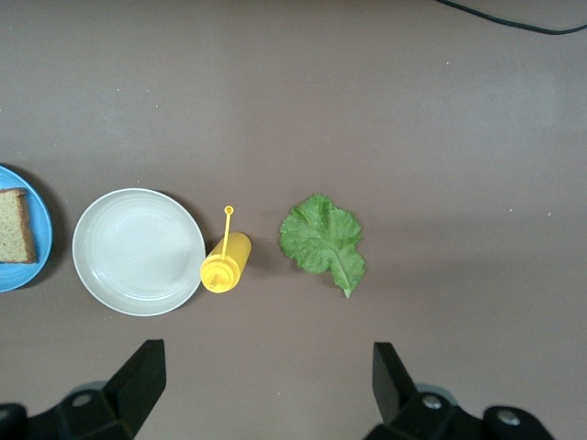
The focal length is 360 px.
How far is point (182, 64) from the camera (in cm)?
50.8
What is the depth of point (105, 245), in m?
0.542
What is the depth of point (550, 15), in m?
0.513
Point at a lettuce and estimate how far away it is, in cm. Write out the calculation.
Location: (323, 240)
Edge pixels: (287, 215), (365, 266)
Size in the image = sqrt((365 - 287)^2 + (266 - 215)^2) = 93 px
Physical size: about 14.8 cm
Depth = focal length * physical size / size in the image = 360 * 14.8 / 93 = 57.3 cm
